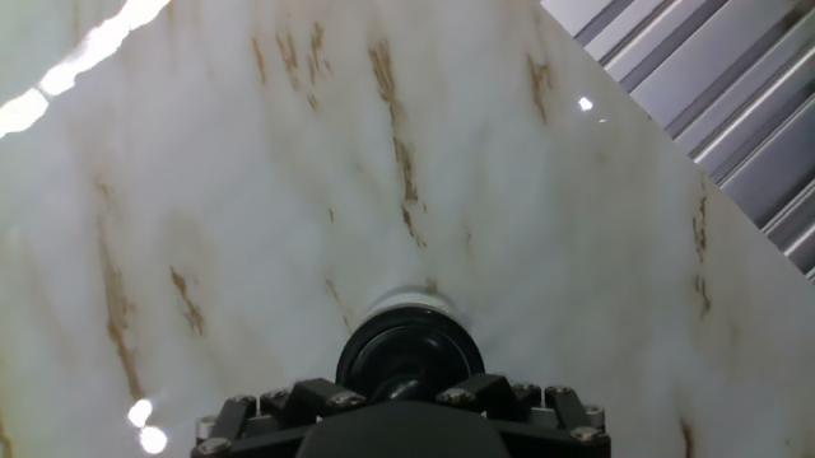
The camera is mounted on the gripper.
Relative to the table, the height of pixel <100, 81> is 0.0 cm.
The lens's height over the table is 35.5 cm.
